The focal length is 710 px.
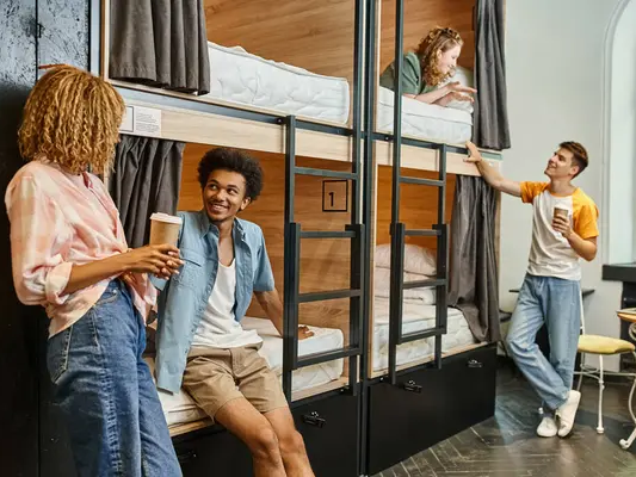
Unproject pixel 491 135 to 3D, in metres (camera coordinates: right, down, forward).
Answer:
(1.09, -0.65, 4.47)

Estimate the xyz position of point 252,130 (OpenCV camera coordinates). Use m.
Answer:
(-0.27, -0.45, 2.95)

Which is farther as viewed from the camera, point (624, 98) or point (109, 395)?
point (624, 98)

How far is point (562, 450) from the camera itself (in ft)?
13.2

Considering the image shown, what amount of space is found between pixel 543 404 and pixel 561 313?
0.66m

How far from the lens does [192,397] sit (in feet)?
8.82

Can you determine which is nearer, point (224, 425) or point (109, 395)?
point (109, 395)

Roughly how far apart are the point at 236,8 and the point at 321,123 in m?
1.26

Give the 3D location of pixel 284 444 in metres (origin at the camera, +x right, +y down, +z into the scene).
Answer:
(-0.13, 0.78, 2.70)

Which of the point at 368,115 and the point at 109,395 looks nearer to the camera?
the point at 109,395

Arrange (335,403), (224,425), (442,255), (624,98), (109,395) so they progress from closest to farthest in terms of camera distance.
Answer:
(109,395), (224,425), (335,403), (442,255), (624,98)

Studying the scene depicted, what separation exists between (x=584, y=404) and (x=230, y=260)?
319cm

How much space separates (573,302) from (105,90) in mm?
3232

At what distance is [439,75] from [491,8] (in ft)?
2.02

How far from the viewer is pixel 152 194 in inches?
104

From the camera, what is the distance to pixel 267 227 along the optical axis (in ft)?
12.5

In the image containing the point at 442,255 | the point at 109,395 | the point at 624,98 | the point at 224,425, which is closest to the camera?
the point at 109,395

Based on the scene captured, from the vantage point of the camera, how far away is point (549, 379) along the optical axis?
168 inches

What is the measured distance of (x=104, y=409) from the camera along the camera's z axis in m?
1.94

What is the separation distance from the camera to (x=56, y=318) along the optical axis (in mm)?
1974

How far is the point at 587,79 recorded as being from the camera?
19.1ft

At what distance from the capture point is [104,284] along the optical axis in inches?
79.2

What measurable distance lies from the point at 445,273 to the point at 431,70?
1.22 metres
